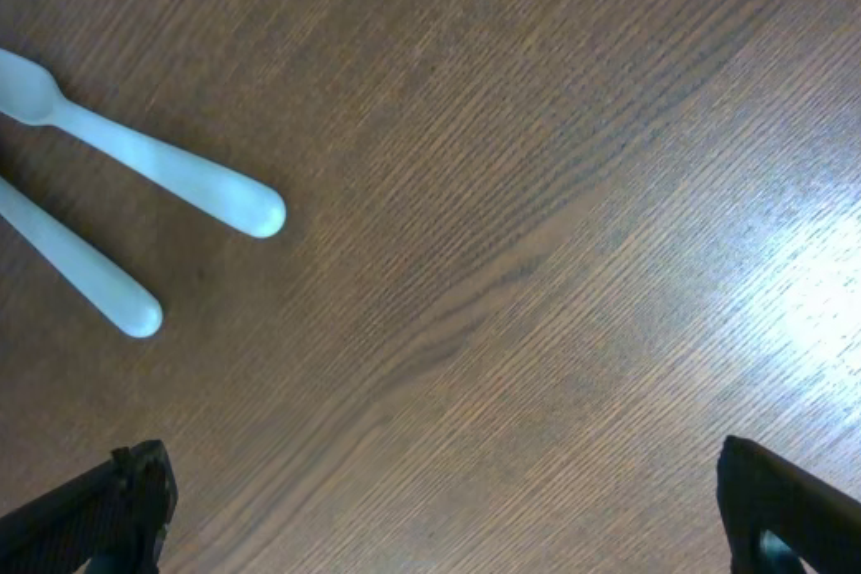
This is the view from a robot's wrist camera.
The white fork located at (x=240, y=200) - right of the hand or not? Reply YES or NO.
NO
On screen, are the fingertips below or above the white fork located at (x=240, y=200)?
below
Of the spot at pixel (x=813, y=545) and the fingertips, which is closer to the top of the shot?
the fingertips
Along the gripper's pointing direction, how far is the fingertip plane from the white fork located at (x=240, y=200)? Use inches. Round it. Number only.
6
